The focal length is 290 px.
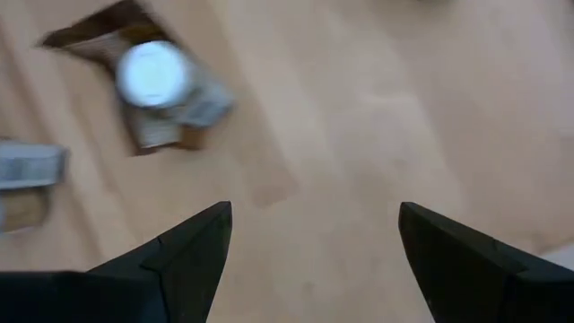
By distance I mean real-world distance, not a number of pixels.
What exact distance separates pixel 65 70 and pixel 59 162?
0.350 ft

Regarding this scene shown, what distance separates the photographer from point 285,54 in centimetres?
29.7

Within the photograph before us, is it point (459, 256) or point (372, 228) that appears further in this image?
point (372, 228)

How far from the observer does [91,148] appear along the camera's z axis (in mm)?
328

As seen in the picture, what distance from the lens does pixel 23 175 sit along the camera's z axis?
282mm

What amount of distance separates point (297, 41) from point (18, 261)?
1.351 ft

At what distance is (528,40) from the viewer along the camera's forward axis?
266 mm

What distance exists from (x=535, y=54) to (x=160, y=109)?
1.097 feet

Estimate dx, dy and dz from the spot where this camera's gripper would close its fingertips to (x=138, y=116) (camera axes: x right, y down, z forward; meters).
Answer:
(-0.120, -0.053, 0.101)

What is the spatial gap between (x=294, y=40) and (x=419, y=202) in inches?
8.00

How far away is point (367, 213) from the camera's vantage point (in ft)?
0.943

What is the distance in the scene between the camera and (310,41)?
0.294m

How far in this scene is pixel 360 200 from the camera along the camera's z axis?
0.288 m

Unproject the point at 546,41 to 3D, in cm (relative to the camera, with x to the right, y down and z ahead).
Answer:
(23.7, -11.2, 26.4)

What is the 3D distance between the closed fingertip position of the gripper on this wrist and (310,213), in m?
0.189

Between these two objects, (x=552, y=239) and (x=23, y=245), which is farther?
(x=23, y=245)

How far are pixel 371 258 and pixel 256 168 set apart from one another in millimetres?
148

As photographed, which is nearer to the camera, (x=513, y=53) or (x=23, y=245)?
(x=513, y=53)

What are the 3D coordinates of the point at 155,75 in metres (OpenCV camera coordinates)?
(-0.093, -0.061, 0.202)

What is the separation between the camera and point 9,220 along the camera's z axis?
30.6 cm

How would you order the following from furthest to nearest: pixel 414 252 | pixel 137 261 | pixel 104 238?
pixel 104 238
pixel 414 252
pixel 137 261

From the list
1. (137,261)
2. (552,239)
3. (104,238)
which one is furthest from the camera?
(104,238)

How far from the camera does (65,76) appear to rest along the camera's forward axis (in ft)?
1.085

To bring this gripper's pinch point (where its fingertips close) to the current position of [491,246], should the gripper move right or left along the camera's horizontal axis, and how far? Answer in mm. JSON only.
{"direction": "right", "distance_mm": 38}

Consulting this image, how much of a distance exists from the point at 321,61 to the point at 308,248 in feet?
0.625

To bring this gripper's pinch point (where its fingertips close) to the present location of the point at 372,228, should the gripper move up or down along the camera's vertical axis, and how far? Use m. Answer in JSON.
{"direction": "down", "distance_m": 0.046}

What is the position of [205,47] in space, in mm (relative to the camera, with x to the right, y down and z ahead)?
(-88, -124, 308)
